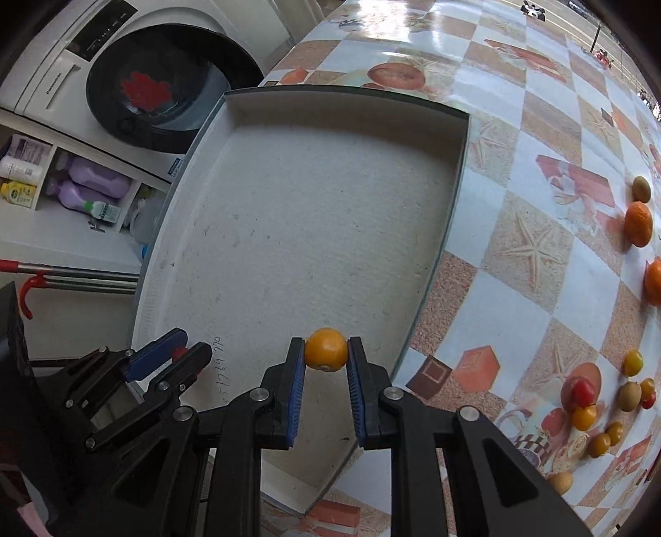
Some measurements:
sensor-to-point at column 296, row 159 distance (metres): 0.18
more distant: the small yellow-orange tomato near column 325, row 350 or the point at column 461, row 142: point at column 461, row 142
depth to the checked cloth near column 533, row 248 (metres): 0.12
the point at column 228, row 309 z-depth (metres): 0.18
